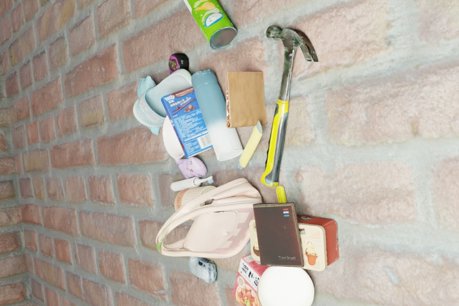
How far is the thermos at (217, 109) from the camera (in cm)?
108.5
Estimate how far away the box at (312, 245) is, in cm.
91.3
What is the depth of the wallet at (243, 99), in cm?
96.8
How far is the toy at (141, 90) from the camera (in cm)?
133.6
